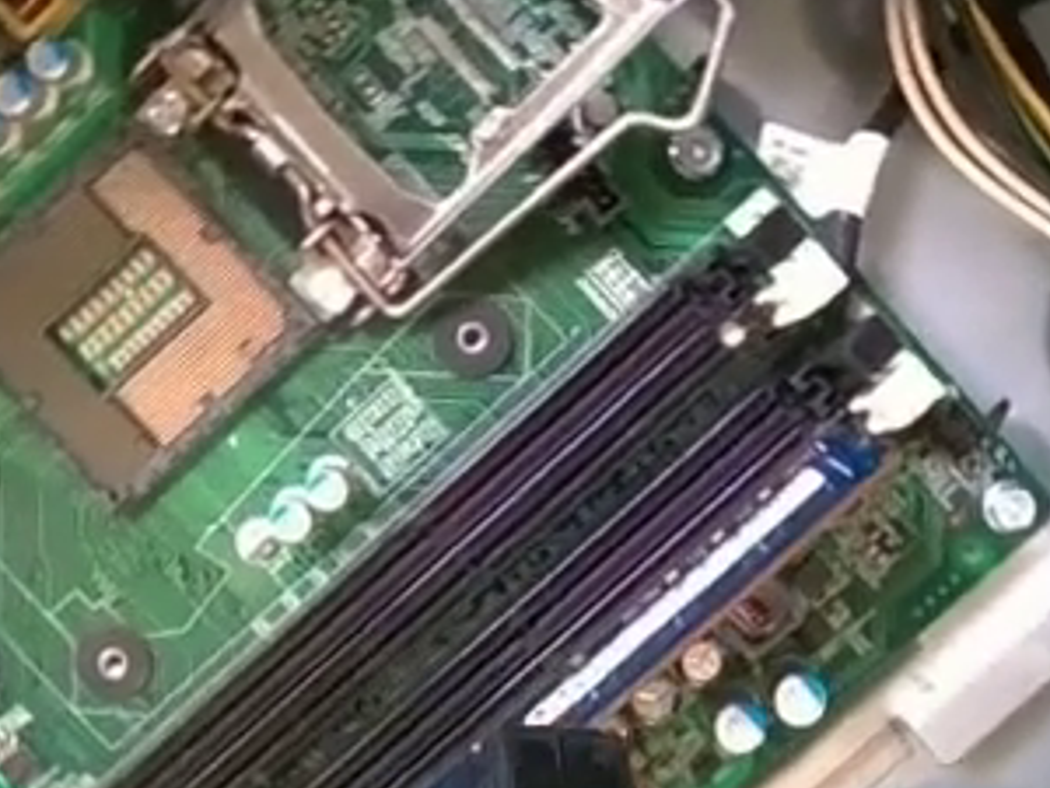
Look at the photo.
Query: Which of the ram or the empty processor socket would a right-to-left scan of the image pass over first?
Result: The ram.
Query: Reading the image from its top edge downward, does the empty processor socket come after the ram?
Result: No.
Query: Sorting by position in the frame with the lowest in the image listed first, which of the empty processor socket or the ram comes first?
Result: The ram.
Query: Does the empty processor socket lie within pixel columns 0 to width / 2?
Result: Yes.
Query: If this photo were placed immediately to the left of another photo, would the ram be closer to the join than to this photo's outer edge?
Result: Yes.
